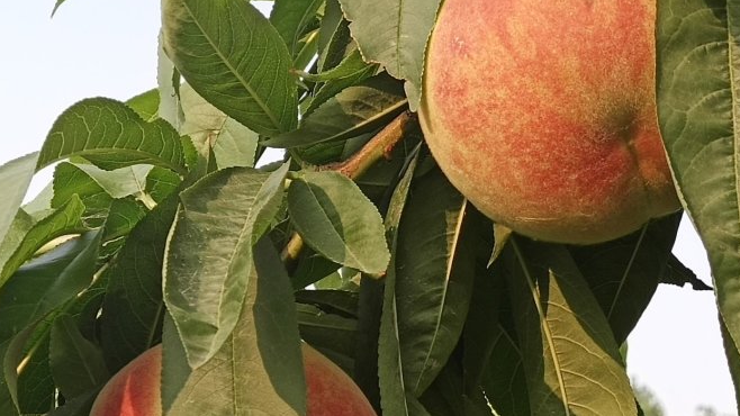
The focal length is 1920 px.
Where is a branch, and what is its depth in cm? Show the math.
Pixel: (359, 168)
Opposite edges: (282, 261), (407, 111)
Apparent size = √((407 − 282)² + (261 − 111)²) = 195 px
Real size ≈ 5.3 cm
Depth = focal length × real size / apparent size = 1920 × 5.3 / 195 = 52.2 cm
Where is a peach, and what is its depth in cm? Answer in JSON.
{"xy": [552, 82], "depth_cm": 45.7}
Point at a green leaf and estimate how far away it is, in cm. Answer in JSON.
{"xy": [738, 110], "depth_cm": 41.8}
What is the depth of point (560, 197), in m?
0.469
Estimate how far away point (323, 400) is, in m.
0.493
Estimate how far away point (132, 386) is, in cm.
49.8
